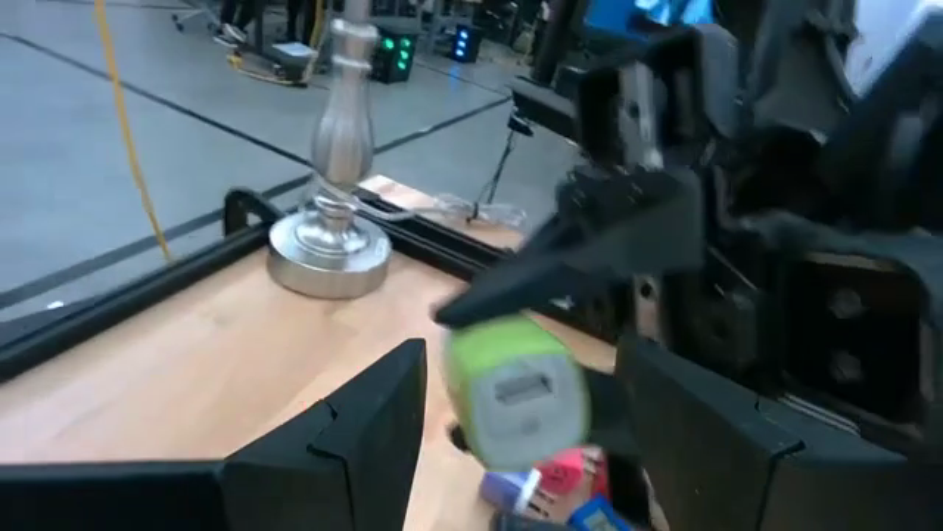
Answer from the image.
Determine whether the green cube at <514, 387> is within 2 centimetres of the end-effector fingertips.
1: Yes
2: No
1
